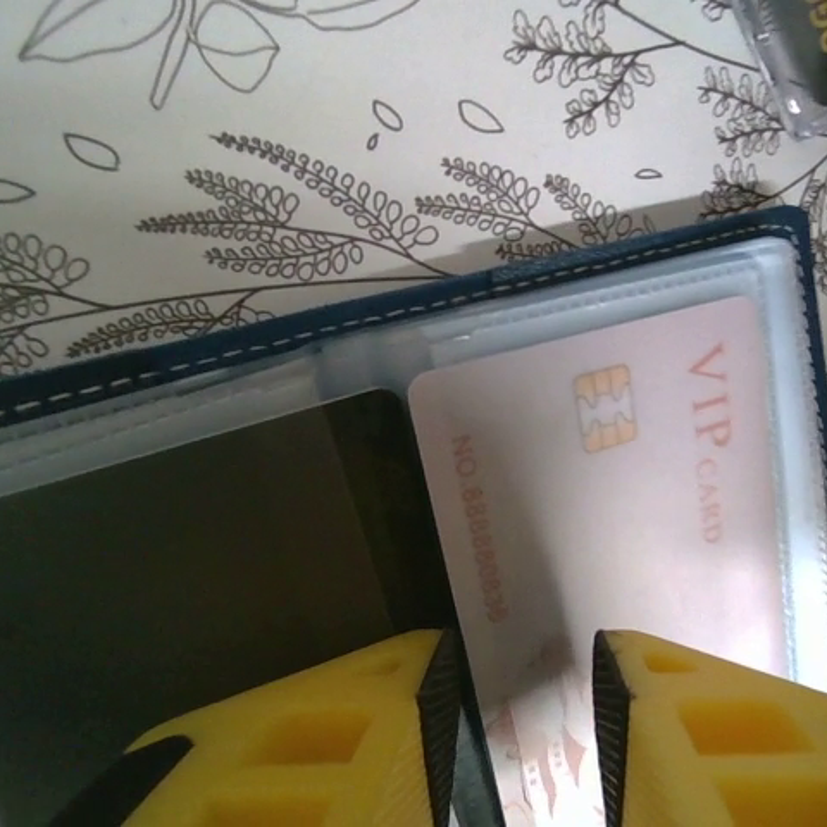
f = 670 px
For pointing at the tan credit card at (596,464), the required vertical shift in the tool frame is up.
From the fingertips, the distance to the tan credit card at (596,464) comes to 2.9 cm.
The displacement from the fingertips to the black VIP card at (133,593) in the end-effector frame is 4.6 cm to the left, 1.9 cm up and 0.9 cm back.
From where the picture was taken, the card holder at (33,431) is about 7.4 cm away.
